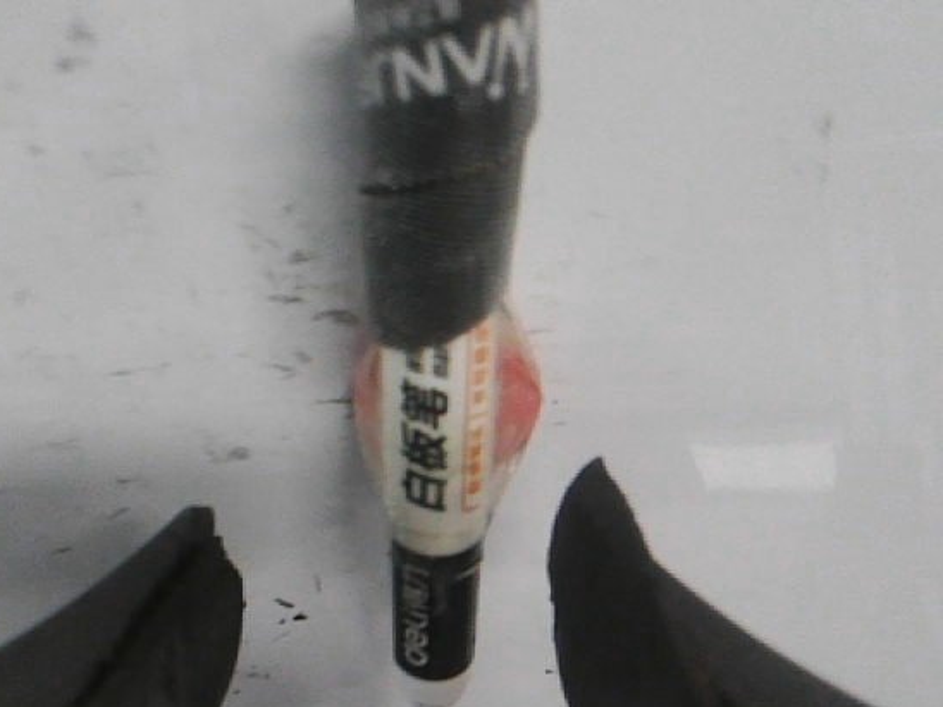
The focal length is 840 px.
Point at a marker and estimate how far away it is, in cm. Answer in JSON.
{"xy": [448, 387], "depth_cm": 10.9}
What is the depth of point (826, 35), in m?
0.112
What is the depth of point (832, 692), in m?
0.074
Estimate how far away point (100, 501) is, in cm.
15.7
